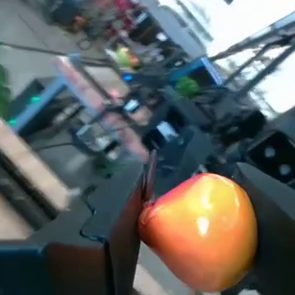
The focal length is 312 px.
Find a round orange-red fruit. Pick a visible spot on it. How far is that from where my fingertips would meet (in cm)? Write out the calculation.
Where the fingertips would meet: pixel (187, 179), depth ~ 11.0 cm
Round orange-red fruit: pixel (200, 228), depth ~ 7.9 cm
Ahead = object depth - fingertip depth = 7.9 - 11.0 = -3.1 cm
Right of the fingertips ~ 0.1 cm
Down from the fingertips ~ 0.7 cm
Distance = sqrt(ahead**2 + right**2 + down**2) = sqrt((-3.1)**2 + 0.1**2 + 0.7**2) = 3.2 cm
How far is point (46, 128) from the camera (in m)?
2.359
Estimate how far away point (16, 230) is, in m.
0.528
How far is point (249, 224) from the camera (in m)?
0.083
